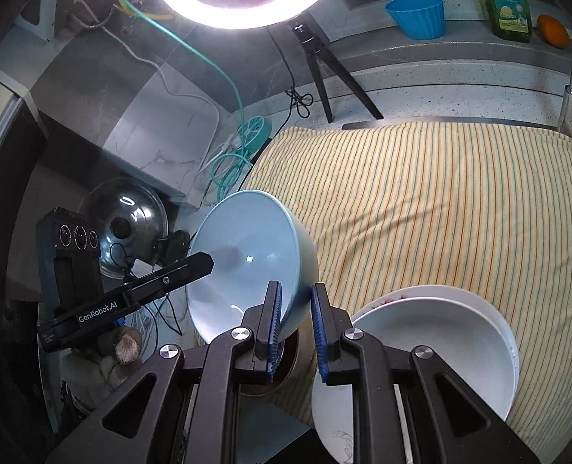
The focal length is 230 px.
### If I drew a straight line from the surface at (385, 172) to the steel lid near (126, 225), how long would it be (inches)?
26.0 inches

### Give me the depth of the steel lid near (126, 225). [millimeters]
568 millimeters

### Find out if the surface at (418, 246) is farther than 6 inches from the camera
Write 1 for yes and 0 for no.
1

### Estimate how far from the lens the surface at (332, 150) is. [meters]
0.350 meters

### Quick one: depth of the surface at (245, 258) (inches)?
6.9 inches

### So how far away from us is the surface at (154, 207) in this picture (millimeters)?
648 millimeters

